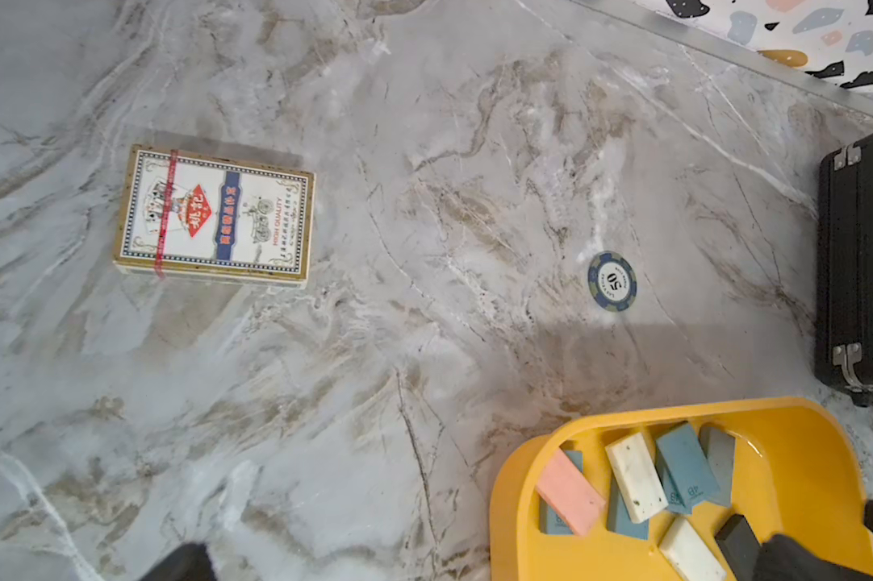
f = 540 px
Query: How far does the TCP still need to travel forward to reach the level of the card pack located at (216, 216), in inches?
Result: Estimated 7.7 in.
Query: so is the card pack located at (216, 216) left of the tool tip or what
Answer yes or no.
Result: yes
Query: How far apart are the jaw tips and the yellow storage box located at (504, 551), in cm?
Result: Close to 19.4 cm.
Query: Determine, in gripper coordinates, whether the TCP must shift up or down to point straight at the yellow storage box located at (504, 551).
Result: Move down.
